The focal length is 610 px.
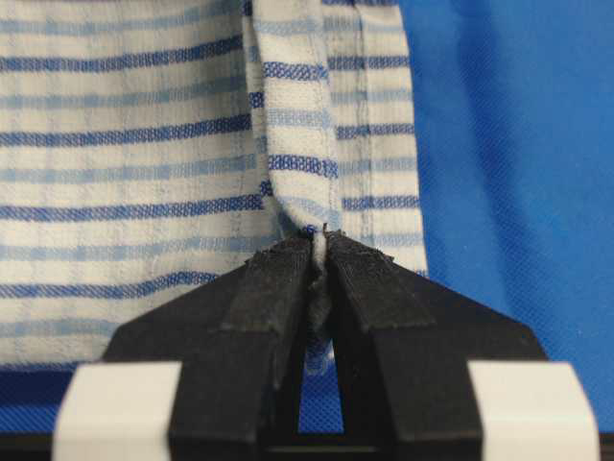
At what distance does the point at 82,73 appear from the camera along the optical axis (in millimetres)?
201

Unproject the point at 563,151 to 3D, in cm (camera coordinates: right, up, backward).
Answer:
(9.4, 2.6, -21.3)

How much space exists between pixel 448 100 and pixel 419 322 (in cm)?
15.3

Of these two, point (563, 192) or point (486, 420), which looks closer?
point (486, 420)

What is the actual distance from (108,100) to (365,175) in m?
0.09

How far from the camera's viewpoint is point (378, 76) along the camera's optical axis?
20.4 cm

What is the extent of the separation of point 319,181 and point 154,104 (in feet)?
0.23

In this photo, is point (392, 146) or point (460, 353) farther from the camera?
point (392, 146)

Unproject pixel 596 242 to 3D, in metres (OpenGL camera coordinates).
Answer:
(0.100, -0.005, -0.201)

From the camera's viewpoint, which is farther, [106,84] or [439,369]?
[106,84]

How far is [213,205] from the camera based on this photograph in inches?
7.65

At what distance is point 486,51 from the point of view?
22.7cm

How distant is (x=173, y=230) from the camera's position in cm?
19.4

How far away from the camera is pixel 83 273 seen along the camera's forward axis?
190 mm

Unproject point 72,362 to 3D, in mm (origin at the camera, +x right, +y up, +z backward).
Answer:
(-67, -41, -182)

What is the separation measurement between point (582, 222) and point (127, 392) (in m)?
0.18

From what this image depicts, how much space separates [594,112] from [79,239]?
183 millimetres

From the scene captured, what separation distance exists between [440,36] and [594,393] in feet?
0.44

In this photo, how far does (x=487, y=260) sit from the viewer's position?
0.20 metres

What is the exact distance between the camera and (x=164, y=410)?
0.07 meters

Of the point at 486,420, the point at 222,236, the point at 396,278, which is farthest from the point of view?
the point at 222,236

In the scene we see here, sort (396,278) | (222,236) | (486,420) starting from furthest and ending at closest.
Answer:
(222,236)
(396,278)
(486,420)

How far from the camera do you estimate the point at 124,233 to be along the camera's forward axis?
7.62 inches
